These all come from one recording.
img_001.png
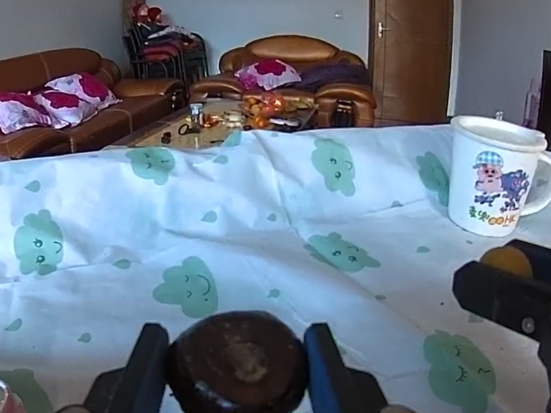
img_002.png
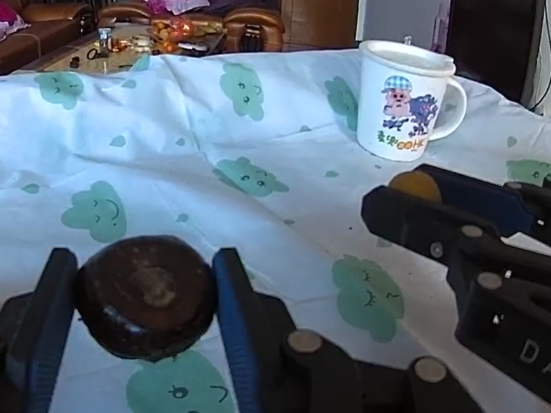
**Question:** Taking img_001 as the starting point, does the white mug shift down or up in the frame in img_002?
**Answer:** Up.

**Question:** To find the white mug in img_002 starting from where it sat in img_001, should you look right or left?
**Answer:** Left.

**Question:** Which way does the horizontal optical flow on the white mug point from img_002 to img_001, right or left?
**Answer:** Right.

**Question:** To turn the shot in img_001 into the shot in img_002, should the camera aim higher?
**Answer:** No.

